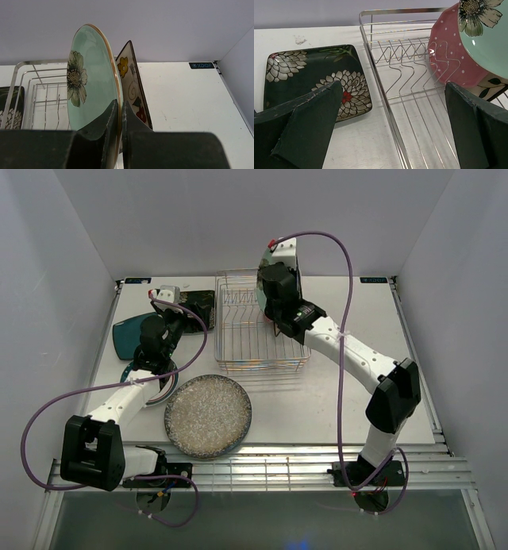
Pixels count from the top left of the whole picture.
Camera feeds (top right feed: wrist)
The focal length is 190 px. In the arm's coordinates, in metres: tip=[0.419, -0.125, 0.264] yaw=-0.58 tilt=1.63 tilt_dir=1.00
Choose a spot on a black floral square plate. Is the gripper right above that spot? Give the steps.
Black floral square plate: pixel (312, 77)
Spot straight below the gripper: (366, 167)
Error right in the picture ≈ -0.142 m
Error up in the picture ≈ 0.169 m
Picture right, in the arm's axes = (cos(yaw), sin(yaw)) = (cos(-0.58), sin(-0.58)) = (0.836, -0.548)
Picture up, in the arm's axes = (-sin(yaw), cos(yaw)) = (0.548, 0.836)
Move = error right · picture right + error up · picture up = -0.142 · (0.836, -0.548) + 0.169 · (0.548, 0.836) = (-0.026, 0.219) m
New position = tip + move = (0.419, -0.125) + (-0.026, 0.219) = (0.393, 0.094) m
Length of the move = √((-0.026)² + 0.219²) = 0.221 m
Lined up (within 0.02 m)? 0.221 ≥ 0.02, so no
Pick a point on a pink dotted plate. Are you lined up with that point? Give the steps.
Pink dotted plate: pixel (455, 63)
Spot straight below the gripper: (366, 167)
Error right in the picture ≈ 0.174 m
Error up in the picture ≈ 0.212 m
Picture right, in the arm's axes = (cos(yaw), sin(yaw)) = (cos(-0.58), sin(-0.58)) = (0.836, -0.548)
Picture up, in the arm's axes = (-sin(yaw), cos(yaw)) = (0.548, 0.836)
Move = error right · picture right + error up · picture up = 0.174 · (0.836, -0.548) + 0.212 · (0.548, 0.836) = (0.262, 0.082) m
New position = tip + move = (0.419, -0.125) + (0.262, 0.082) = (0.681, -0.043) m
Length of the move = √(0.262² + 0.082²) = 0.275 m
Lined up (within 0.02 m)? 0.275 ≥ 0.02, so no
